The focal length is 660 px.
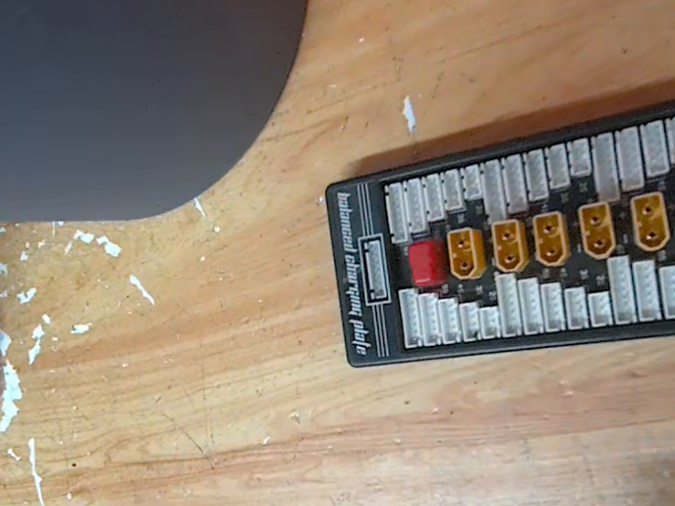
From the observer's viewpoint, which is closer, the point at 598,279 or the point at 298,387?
the point at 598,279

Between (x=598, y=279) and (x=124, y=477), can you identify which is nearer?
(x=598, y=279)

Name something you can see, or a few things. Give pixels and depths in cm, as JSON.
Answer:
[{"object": "black connector board", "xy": [573, 227], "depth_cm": 22.8}]

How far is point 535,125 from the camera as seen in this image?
249 millimetres

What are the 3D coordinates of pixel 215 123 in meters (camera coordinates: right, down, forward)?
(-0.048, -0.046, 0.259)

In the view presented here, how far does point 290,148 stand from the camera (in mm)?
286

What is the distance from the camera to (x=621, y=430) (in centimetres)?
23.5

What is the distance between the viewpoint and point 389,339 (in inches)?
9.81

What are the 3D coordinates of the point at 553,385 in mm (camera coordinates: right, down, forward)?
(77, 46, 244)

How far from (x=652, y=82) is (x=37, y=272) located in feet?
0.964

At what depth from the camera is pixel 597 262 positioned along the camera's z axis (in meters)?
0.224

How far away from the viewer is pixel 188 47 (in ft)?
0.724

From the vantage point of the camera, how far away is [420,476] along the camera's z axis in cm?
26.3

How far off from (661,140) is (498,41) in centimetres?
6.8

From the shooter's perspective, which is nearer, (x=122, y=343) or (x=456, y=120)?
(x=456, y=120)

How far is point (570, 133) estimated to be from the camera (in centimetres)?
23.1

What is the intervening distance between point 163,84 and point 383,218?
0.090 metres

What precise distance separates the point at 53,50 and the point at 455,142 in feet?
0.479
